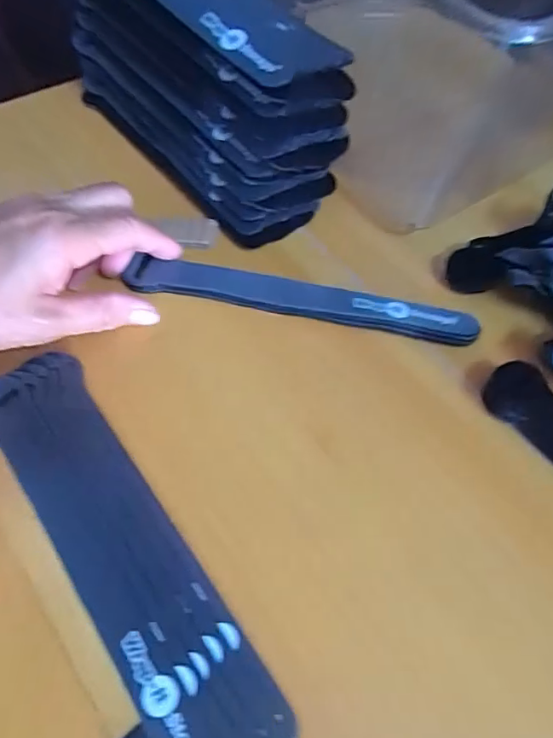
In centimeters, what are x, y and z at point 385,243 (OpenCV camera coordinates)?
(7.0, -8.1, 34.1)

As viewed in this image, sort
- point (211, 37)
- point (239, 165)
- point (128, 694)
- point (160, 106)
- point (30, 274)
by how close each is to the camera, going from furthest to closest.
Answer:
1. point (160, 106)
2. point (239, 165)
3. point (211, 37)
4. point (30, 274)
5. point (128, 694)

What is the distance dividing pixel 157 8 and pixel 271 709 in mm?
335

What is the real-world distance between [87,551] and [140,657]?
0.047 metres

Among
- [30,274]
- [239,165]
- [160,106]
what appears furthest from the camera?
[160,106]

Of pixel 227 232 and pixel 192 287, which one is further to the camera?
pixel 227 232

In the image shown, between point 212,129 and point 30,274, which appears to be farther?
point 212,129

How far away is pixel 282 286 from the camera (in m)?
0.301

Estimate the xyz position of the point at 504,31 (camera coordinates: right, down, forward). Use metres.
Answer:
(0.088, -0.130, 0.201)

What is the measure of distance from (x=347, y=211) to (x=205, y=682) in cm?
27.2

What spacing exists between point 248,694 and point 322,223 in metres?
0.255

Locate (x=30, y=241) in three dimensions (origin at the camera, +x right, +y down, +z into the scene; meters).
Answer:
(-0.105, -0.055, 0.224)

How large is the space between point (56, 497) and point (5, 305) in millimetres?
88

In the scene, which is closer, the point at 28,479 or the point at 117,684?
the point at 117,684

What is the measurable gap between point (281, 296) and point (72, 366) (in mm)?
117

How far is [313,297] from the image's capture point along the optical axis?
298mm

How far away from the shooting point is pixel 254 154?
0.282 m

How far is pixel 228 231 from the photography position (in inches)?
12.66

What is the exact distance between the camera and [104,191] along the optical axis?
0.857 ft

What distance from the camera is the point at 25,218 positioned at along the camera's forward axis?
0.228 meters

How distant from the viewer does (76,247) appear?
239 millimetres

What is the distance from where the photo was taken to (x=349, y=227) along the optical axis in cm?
34.4

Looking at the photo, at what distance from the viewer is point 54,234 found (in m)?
0.228
